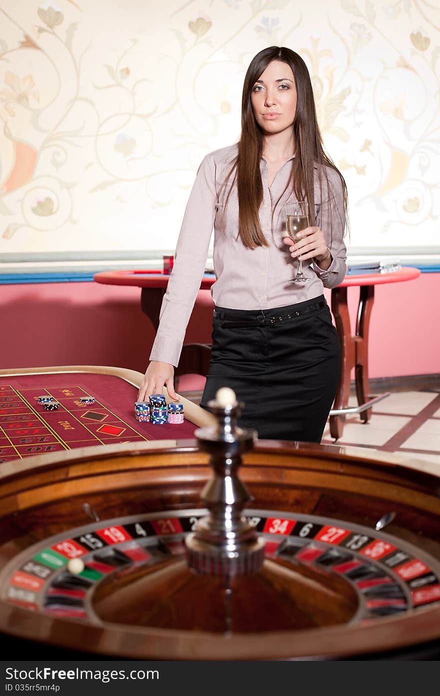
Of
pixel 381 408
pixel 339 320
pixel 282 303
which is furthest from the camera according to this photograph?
pixel 381 408

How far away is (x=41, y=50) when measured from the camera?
4027 mm

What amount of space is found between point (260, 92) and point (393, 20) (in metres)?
3.40

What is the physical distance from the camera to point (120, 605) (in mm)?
542

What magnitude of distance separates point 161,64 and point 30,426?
11.3 ft

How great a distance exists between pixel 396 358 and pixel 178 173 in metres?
2.02

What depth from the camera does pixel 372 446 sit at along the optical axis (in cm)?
382

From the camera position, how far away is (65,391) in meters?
1.72

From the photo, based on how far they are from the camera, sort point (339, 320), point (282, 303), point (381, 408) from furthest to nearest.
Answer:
point (381, 408), point (339, 320), point (282, 303)

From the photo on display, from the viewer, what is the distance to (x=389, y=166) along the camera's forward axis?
507 cm

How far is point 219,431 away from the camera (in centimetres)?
57

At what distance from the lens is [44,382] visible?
1854 millimetres

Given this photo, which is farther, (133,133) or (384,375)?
(384,375)

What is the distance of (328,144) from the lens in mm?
4906

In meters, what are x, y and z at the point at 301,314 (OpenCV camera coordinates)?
(0.22, -0.09, 2.04)

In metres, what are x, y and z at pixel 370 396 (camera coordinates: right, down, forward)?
(0.91, 0.29, 4.56)

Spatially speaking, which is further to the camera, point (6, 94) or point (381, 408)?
point (381, 408)

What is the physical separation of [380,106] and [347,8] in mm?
639

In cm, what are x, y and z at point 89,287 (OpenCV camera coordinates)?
(-75, -35, 438)

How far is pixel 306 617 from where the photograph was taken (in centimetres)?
52

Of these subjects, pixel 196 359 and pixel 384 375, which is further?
pixel 384 375

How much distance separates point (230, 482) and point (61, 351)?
152 inches

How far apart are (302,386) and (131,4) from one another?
305 centimetres
